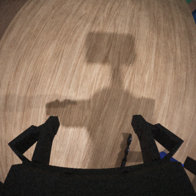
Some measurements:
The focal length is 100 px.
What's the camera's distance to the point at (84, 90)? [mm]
Its depth is about 162 mm.
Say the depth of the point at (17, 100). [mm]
About 150 mm.
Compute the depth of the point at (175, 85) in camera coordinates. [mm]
179 mm or so.
